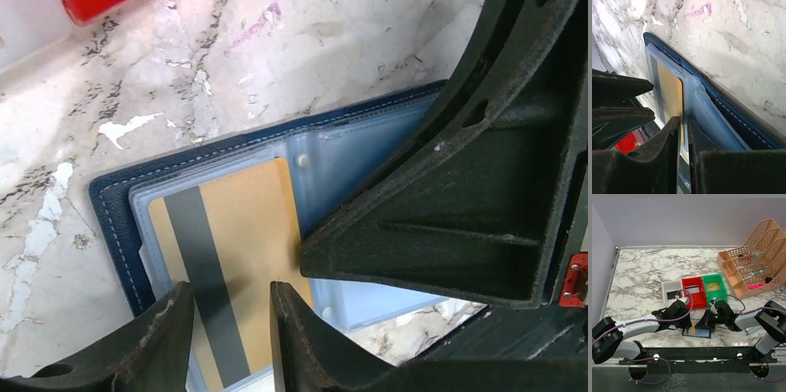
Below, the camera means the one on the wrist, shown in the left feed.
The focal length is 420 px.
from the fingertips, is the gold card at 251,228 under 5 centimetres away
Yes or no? yes
